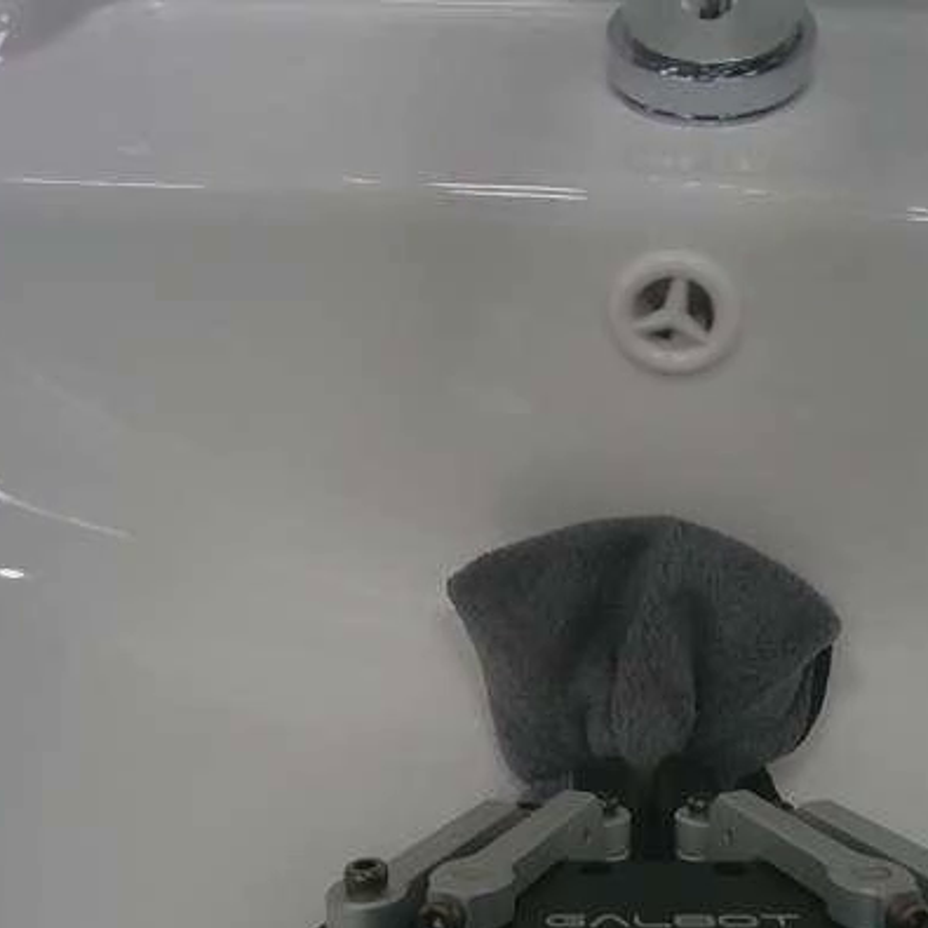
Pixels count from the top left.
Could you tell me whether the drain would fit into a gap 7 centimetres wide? Yes
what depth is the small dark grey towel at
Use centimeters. 19.2 centimetres
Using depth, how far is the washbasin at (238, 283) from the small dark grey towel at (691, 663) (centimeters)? 13.6 centimetres
